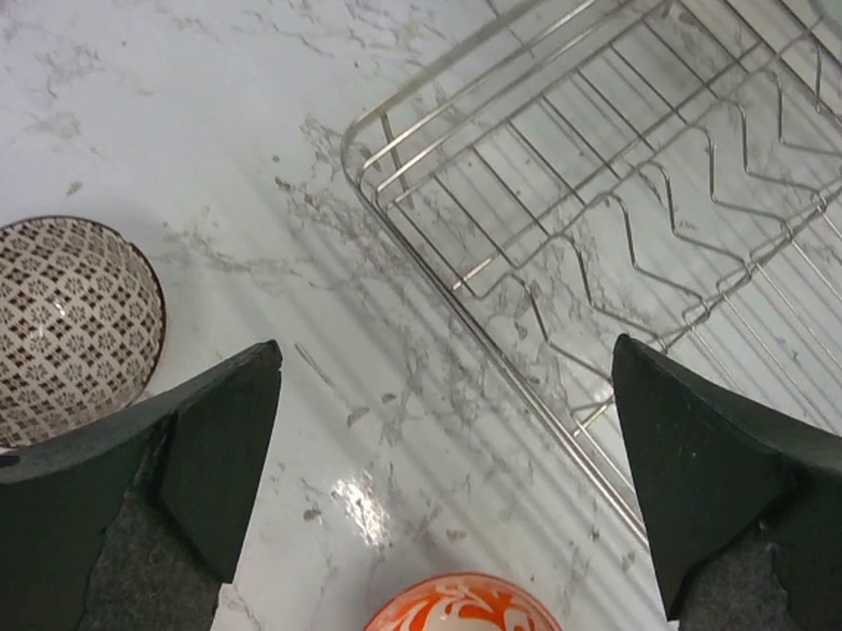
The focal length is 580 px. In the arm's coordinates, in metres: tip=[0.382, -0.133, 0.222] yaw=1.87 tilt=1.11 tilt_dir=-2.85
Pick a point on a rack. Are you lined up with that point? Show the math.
Rack: at (635, 190)
Where the gripper would land if lowered vertically: (438, 386)
Offset right in the picture ≈ 0.131 m
Offset up in the picture ≈ 0.130 m
Picture right, in the arm's axes = (cos(yaw), sin(yaw)) = (cos(1.87), sin(1.87)) = (-0.295, 0.956)
Picture up, in the arm's axes = (-sin(yaw), cos(yaw)) = (-0.956, -0.295)
Move = offset right * picture right + offset up * picture up = 0.131 * (-0.295, 0.956) + 0.130 * (-0.956, -0.295) = (-0.163, 0.087) m
Goal = tip + move = (0.382, -0.133) + (-0.163, 0.087) = (0.219, -0.046) m
Length of the move = sqrt((-0.163)^2 + 0.087^2) = 0.185 m
Lined up (within 0.02 m)? 0.185 >= 0.02, so no
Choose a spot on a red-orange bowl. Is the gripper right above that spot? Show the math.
Red-orange bowl: at (458, 606)
Where the gripper would land if lowered vertically: (438, 386)
Offset right in the picture ≈ 0.011 m
Offset up in the picture ≈ -0.120 m
Picture right, in the arm's axes = (cos(yaw), sin(yaw)) = (cos(1.87), sin(1.87)) = (-0.295, 0.956)
Picture up, in the arm's axes = (-sin(yaw), cos(yaw)) = (-0.956, -0.295)
Move = offset right * picture right + offset up * picture up = 0.011 * (-0.295, 0.956) + (-0.120) * (-0.956, -0.295) = (0.111, 0.046) m
Goal = tip + move = (0.382, -0.133) + (0.111, 0.046) = (0.493, -0.087) m
Length of the move = sqrt(0.111^2 + 0.046^2) = 0.120 m
Lined up (within 0.02 m)? 0.120 >= 0.02, so no
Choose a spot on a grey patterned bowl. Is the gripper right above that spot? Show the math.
Grey patterned bowl: at (61, 324)
Where the gripper would land if lowered vertically: (438, 386)
Offset right in the picture ≈ -0.220 m
Offset up in the picture ≈ 0.034 m
Picture right, in the arm's axes = (cos(yaw), sin(yaw)) = (cos(1.87), sin(1.87)) = (-0.295, 0.956)
Picture up, in the arm's axes = (-sin(yaw), cos(yaw)) = (-0.956, -0.295)
Move = offset right * picture right + offset up * picture up = -0.220 * (-0.295, 0.956) + 0.034 * (-0.956, -0.295) = (0.032, -0.220) m
Goal = tip + move = (0.382, -0.133) + (0.032, -0.220) = (0.414, -0.353) m
Length of the move = sqrt(0.032^2 + (-0.220)^2) = 0.222 m
Lined up (within 0.02 m)? 0.222 >= 0.02, so no
